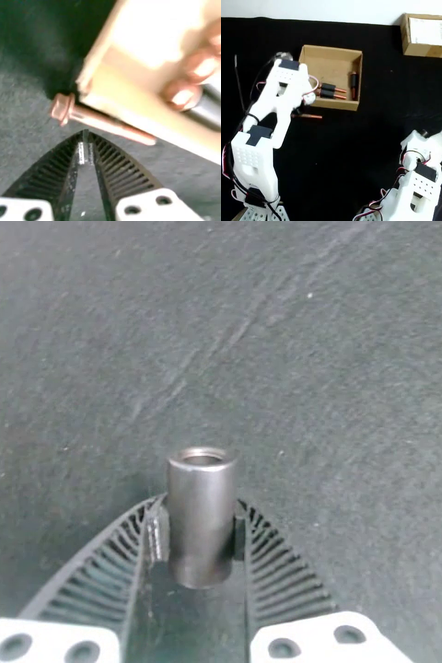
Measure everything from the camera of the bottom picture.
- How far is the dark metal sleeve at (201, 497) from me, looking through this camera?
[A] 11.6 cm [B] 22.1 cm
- A
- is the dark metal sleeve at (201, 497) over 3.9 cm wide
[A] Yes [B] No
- B
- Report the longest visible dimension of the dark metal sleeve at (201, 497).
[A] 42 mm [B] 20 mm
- A
